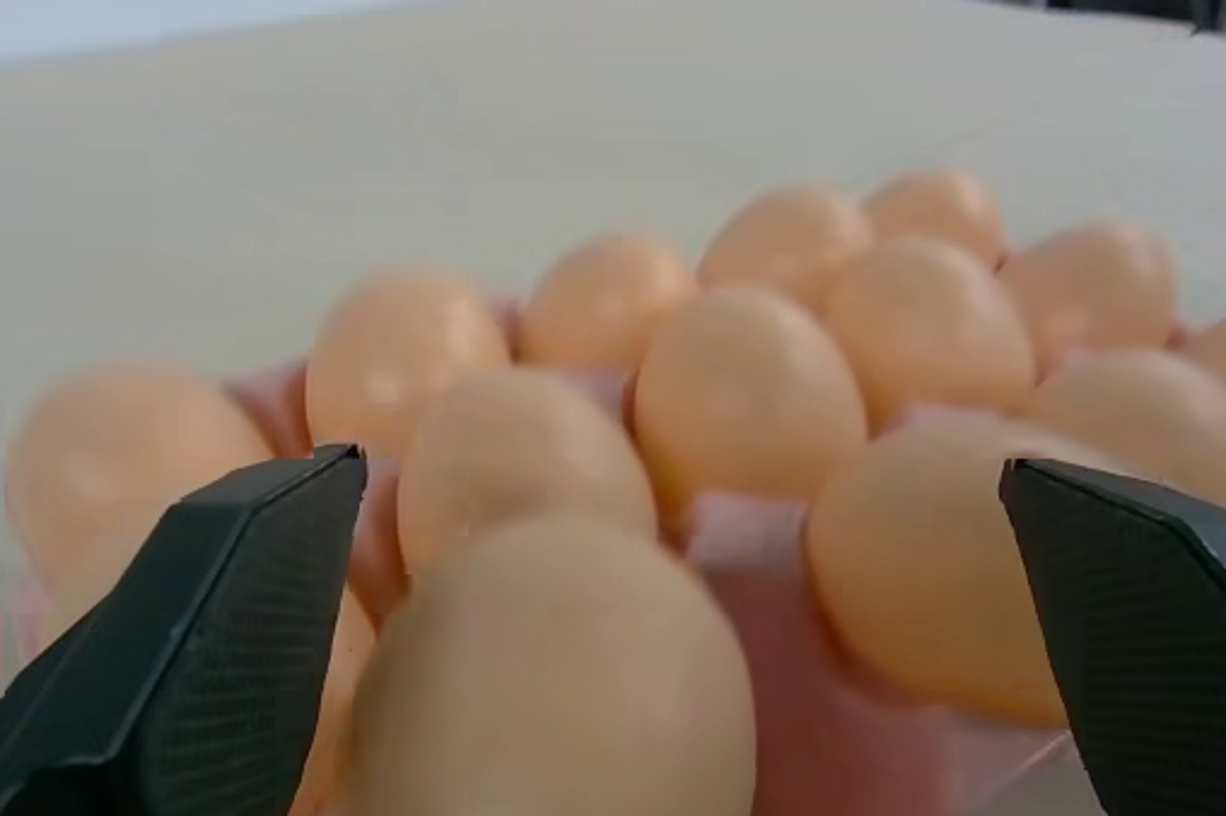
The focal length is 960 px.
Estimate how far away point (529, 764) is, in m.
0.079
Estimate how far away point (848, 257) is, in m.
0.198
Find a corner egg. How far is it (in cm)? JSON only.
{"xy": [749, 406], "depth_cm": 15.0}
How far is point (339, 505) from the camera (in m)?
0.089
